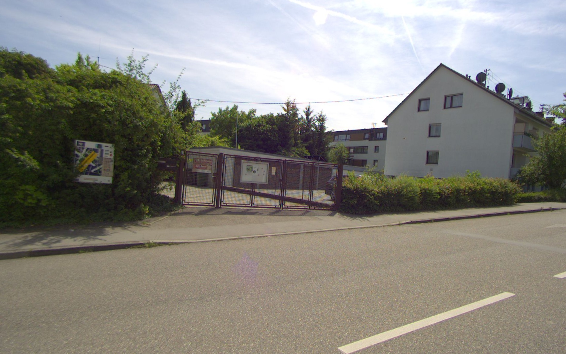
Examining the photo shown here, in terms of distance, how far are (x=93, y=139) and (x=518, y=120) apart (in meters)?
34.4

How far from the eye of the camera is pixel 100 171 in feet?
27.8

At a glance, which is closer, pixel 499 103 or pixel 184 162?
pixel 184 162

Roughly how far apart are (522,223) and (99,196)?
42.5 ft

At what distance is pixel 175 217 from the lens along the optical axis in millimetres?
8847

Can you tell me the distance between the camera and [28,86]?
7.95 meters

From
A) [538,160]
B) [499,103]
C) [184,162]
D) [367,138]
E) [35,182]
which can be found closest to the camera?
[35,182]

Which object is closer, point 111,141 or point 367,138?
point 111,141

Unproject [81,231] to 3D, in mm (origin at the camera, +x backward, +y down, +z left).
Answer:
(-7137, 1160, 4422)

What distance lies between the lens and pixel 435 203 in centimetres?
1382

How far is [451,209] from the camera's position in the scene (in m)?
13.0

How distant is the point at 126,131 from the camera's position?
27.1ft

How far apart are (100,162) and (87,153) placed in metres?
0.38

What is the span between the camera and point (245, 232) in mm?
8031

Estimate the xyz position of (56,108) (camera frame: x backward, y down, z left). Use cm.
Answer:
(-809, -164, 564)

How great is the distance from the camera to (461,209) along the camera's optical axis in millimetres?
13123

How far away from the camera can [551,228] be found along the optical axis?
9734 mm

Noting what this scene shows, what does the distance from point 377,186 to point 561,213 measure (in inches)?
314

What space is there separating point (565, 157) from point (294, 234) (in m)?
22.3

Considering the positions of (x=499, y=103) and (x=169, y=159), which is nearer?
(x=169, y=159)

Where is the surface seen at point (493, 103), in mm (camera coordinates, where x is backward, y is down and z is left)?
(-28540, -6199, -18522)

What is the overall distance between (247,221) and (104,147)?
165 inches

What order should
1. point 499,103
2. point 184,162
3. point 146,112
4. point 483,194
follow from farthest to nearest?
point 499,103, point 483,194, point 184,162, point 146,112
